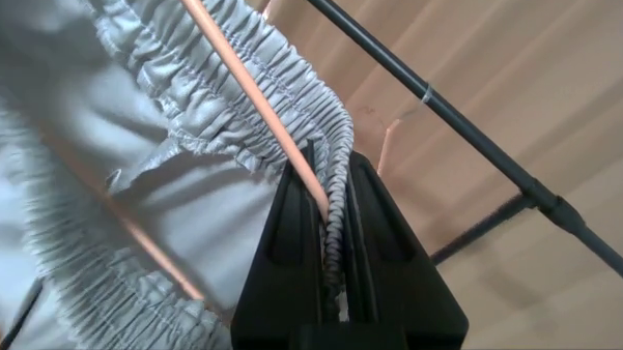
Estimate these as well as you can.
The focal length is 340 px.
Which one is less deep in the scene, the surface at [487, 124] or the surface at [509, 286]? surface at [487, 124]
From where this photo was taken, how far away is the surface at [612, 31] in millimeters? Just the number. 570
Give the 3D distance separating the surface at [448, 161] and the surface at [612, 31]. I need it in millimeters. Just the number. 345
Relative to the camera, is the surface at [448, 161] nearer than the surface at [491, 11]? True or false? false
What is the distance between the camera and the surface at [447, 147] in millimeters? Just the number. 743
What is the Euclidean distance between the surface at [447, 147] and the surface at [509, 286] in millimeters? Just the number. 400
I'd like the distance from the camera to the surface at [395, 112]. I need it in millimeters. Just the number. 745
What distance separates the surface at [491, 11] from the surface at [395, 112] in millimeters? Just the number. 252
